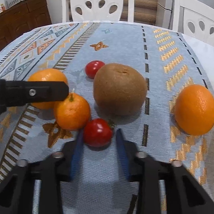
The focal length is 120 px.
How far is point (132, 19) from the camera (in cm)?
42.6
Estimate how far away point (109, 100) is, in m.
0.114
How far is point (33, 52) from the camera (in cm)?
27.4
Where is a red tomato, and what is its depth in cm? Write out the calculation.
Location: (98, 133)
Edge pixels: (83, 133), (112, 133)
Span in pixels = 112 - 83 = 29 px
Physical span ~ 2.8 cm
Distance = focal length * physical span / span in pixels = 120 * 2.8 / 29 = 11.6 cm
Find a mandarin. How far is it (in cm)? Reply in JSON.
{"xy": [72, 111], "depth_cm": 11.2}
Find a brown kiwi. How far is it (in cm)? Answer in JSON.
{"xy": [120, 89], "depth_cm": 10.5}
